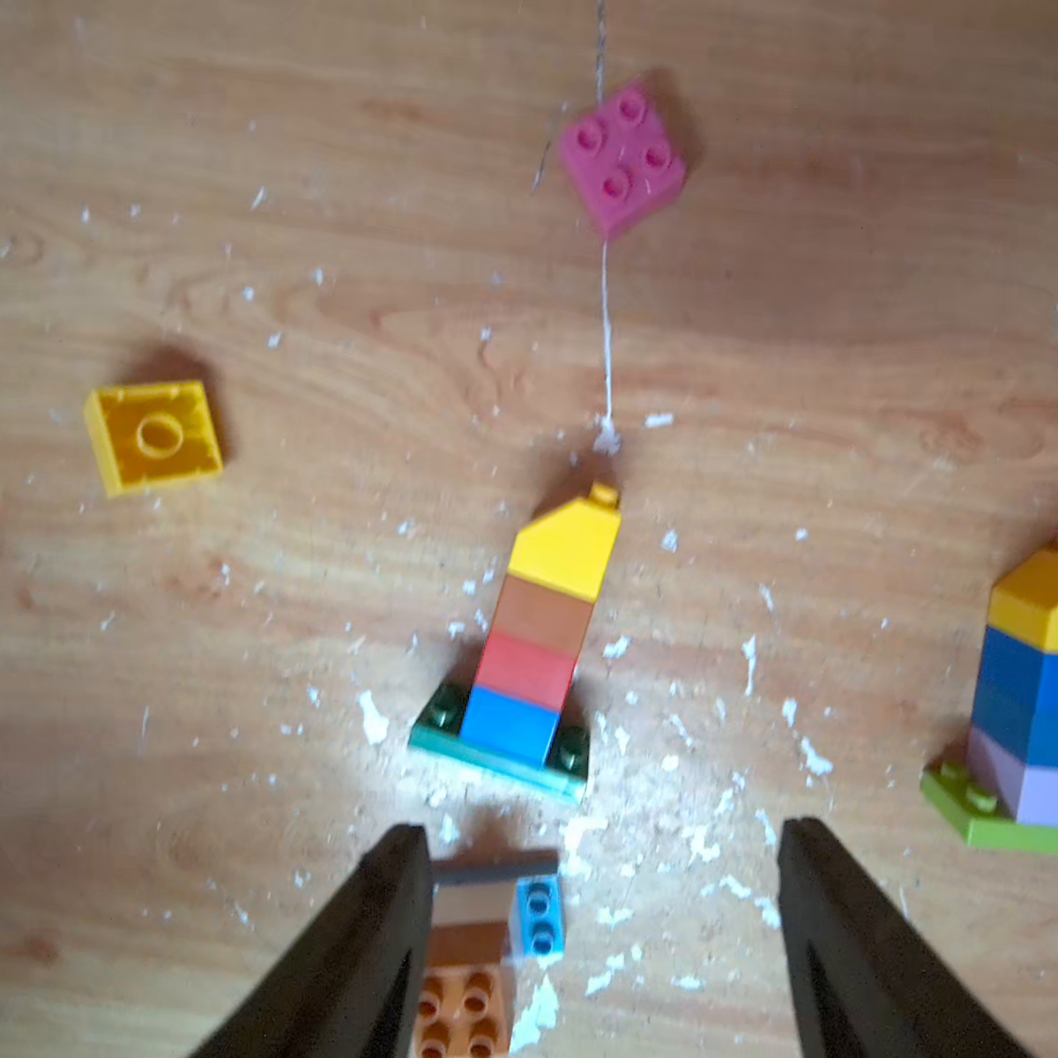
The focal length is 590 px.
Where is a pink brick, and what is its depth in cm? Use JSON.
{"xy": [623, 156], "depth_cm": 19.5}
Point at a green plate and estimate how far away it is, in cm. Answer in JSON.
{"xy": [503, 764], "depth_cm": 20.6}
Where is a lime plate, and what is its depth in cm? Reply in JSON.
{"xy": [1038, 835], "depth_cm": 20.9}
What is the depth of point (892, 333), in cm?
22.1
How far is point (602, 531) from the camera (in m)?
0.198
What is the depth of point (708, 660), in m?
0.235
